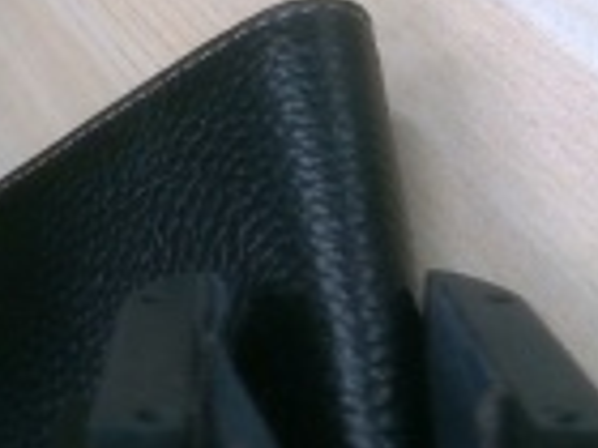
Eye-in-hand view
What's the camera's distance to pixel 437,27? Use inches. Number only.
5.6

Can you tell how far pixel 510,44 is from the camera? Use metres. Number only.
0.137

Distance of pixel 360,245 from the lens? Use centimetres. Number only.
9.7

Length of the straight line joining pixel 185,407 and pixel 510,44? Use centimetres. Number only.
8.5

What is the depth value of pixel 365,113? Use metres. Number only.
0.105

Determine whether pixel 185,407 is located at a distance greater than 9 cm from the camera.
nope

